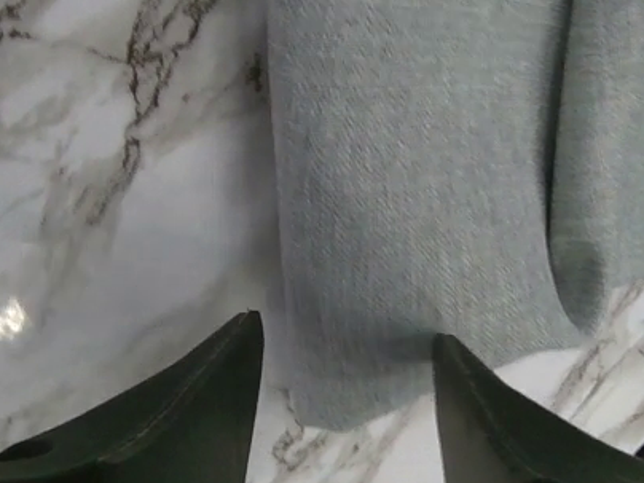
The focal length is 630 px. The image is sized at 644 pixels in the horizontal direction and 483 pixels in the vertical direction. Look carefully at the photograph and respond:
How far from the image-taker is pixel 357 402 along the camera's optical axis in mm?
175

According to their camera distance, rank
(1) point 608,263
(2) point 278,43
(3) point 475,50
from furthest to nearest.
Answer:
(1) point 608,263, (3) point 475,50, (2) point 278,43

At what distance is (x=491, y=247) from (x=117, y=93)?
10.3cm

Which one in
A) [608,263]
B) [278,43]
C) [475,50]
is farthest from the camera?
[608,263]

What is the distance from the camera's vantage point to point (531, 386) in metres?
0.240

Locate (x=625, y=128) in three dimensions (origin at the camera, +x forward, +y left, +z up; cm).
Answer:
(18.8, -9.4, 3.5)

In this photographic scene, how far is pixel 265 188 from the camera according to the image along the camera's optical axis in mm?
153

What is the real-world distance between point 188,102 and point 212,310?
0.053 metres

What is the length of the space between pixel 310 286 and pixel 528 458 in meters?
0.089

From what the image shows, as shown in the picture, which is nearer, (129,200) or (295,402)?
(129,200)

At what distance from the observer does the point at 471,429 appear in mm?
87

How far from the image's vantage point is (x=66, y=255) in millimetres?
140

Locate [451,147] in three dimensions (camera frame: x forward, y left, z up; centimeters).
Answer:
(15.9, -3.3, 2.4)

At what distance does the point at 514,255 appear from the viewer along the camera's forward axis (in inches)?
7.00

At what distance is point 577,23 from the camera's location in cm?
16.7

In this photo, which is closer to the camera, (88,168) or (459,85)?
(88,168)

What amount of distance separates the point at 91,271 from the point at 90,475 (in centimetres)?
8.3

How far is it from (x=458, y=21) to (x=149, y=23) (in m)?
0.070

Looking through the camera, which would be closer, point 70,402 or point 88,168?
point 88,168

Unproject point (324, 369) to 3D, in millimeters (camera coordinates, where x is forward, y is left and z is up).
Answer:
(167, -1, -34)

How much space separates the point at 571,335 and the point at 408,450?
7.2 centimetres

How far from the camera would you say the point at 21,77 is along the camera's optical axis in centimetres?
12.2

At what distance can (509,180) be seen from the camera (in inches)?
6.82
